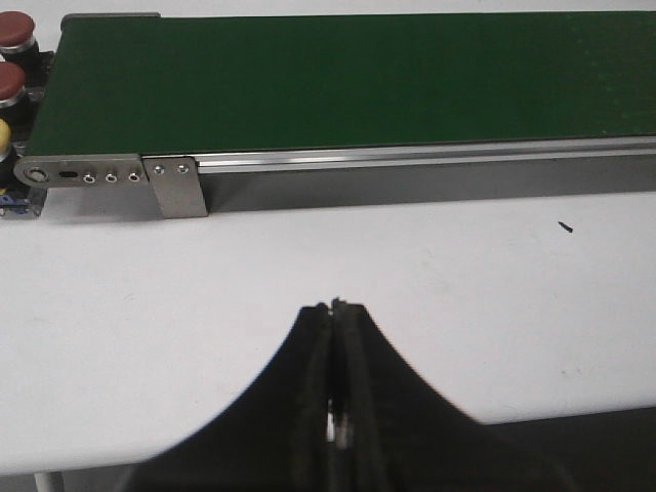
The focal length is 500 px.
Input: Find the depth of pixel (264, 78).
Output: 15.1 inches.
Input: Between pixel (459, 458) and pixel (358, 57), what's closest to the camera?
Output: Pixel (459, 458).
Input: How far is pixel (500, 440) from pixel (264, 78)?
Output: 13.9 inches.
Input: Let me know the depth of pixel (613, 77).
Output: 15.7 inches.
Input: Which of the two, pixel (199, 129) or pixel (500, 440), is further from the camera?
Output: Pixel (199, 129).
